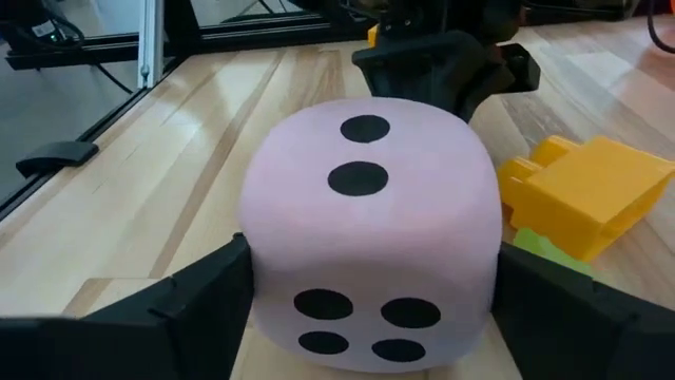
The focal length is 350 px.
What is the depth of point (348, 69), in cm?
38.0
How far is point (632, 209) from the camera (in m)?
0.15
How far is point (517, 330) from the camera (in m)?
0.09
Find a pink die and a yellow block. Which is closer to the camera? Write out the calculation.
Pink die: pixel (371, 209), depth ≈ 8.4 cm
Yellow block: pixel (580, 191), depth ≈ 15.5 cm
Depths: 8.4 < 15.5
Closer: pink die
